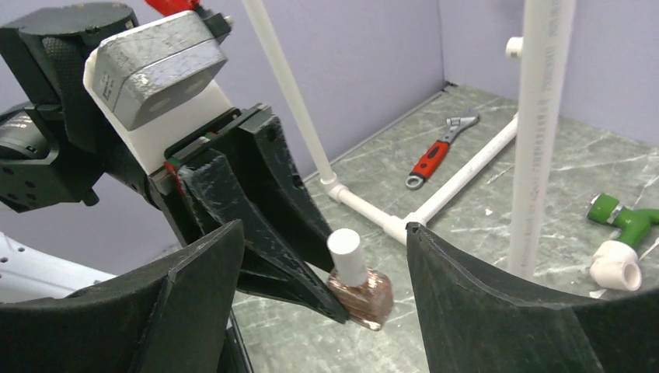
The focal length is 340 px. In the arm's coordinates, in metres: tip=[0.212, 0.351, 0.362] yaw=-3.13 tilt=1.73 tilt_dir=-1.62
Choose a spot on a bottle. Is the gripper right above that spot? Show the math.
Bottle: pixel (357, 284)
Where the gripper would land: (339, 259)
Error right in the picture: about 0.003 m
Error up in the picture: about 0.000 m
Picture right, in the arm's axes = (cos(yaw), sin(yaw)) = (cos(-3.13), sin(-3.13)) = (-1.000, -0.012)
Picture up, in the arm's axes = (-sin(yaw), cos(yaw)) = (0.012, -1.000)
Move = error right * picture right + error up * picture up = 0.003 * (-1.000, -0.012) + 0.000 * (0.012, -1.000) = (-0.003, 0.000) m
New position = tip + move = (0.212, 0.351) + (-0.003, 0.000) = (0.209, 0.351) m
Length of the move = sqrt((-0.003)^2 + 0.000^2) = 0.003 m
Lined up (within 0.02 m)? 0.003 < 0.02, so yes
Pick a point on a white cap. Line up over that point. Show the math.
White cap: pixel (344, 240)
Where the gripper would land: (339, 259)
Error right in the picture: about 0.004 m
Error up in the picture: about 0.007 m
Picture right, in the arm's axes = (cos(yaw), sin(yaw)) = (cos(-3.13), sin(-3.13)) = (-1.000, -0.012)
Picture up, in the arm's axes = (-sin(yaw), cos(yaw)) = (0.012, -1.000)
Move = error right * picture right + error up * picture up = 0.004 * (-1.000, -0.012) + 0.007 * (0.012, -1.000) = (-0.004, -0.007) m
New position = tip + move = (0.212, 0.351) + (-0.004, -0.007) = (0.208, 0.344) m
Length of the move = sqrt((-0.004)^2 + (-0.007)^2) = 0.008 m
Lined up to begin with (within 0.02 m)? 0.008 < 0.02, so yes
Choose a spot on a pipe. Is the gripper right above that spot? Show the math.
Pipe: pixel (541, 43)
Where the gripper would land: (339, 259)
Error right in the picture: about 0.136 m
Error up in the picture: about 0.102 m
Picture right, in the arm's axes = (cos(yaw), sin(yaw)) = (cos(-3.13), sin(-3.13)) = (-1.000, -0.012)
Picture up, in the arm's axes = (-sin(yaw), cos(yaw)) = (0.012, -1.000)
Move = error right * picture right + error up * picture up = 0.136 * (-1.000, -0.012) + 0.102 * (0.012, -1.000) = (-0.135, -0.104) m
New position = tip + move = (0.212, 0.351) + (-0.135, -0.104) = (0.077, 0.247) m
Length of the move = sqrt((-0.135)^2 + (-0.104)^2) = 0.170 m
Lined up (within 0.02 m)? 0.170 >= 0.02, so no
